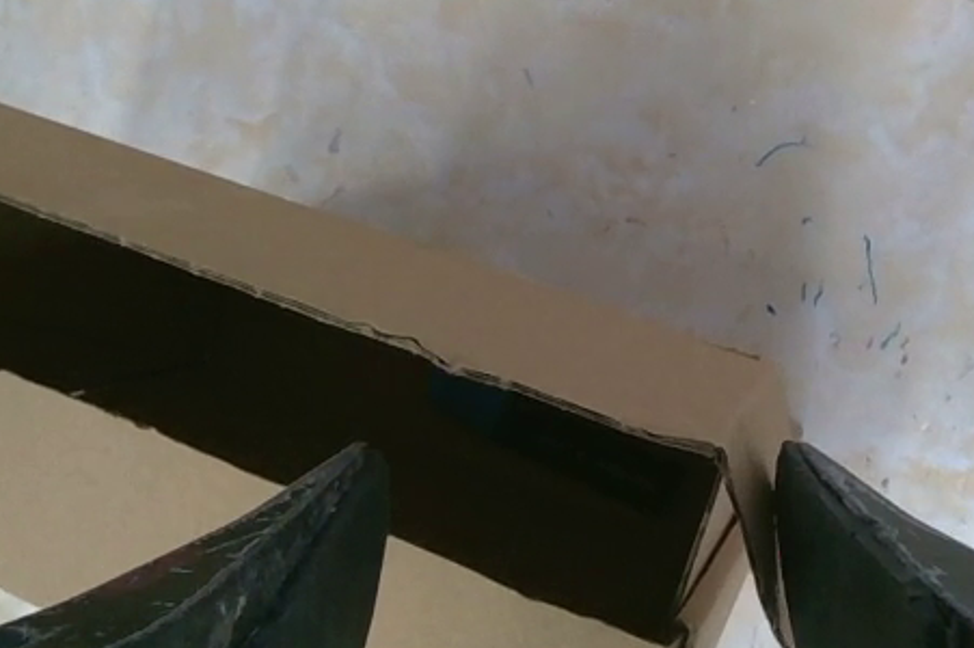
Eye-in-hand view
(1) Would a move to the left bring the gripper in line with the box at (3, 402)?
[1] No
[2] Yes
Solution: 2
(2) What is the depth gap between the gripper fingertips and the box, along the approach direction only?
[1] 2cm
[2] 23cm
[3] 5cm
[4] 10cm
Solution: 3
